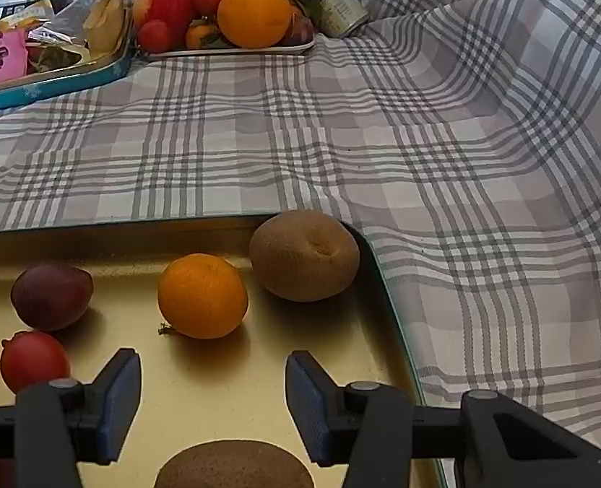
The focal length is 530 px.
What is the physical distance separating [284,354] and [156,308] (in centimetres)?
7.5

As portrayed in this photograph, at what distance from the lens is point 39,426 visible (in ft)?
0.242

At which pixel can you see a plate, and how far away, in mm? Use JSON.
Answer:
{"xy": [231, 50], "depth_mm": 519}

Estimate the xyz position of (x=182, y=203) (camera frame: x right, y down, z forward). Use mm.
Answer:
(-79, -27, 358)

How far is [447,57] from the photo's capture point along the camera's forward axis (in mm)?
464

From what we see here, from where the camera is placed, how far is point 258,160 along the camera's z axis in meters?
0.392

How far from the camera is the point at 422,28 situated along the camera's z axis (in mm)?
481

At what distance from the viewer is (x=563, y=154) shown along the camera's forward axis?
1.139 ft

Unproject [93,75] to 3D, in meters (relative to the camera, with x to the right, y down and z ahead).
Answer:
(-0.192, -0.160, 0.467)

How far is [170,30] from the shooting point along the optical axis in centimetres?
50.6

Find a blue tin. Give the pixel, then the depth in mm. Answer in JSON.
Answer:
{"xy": [0, 96], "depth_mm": 456}

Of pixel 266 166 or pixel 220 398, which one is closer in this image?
pixel 220 398

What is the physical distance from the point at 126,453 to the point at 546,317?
0.238m

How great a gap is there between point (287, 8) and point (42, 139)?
0.263 m

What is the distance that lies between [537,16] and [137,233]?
0.314 m

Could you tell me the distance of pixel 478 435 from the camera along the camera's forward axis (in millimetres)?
78

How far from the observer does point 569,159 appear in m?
0.342

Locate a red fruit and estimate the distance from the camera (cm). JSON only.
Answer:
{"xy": [34, 359], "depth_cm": 22.6}

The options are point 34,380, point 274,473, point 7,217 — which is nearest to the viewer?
point 274,473

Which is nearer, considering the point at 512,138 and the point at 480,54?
the point at 512,138
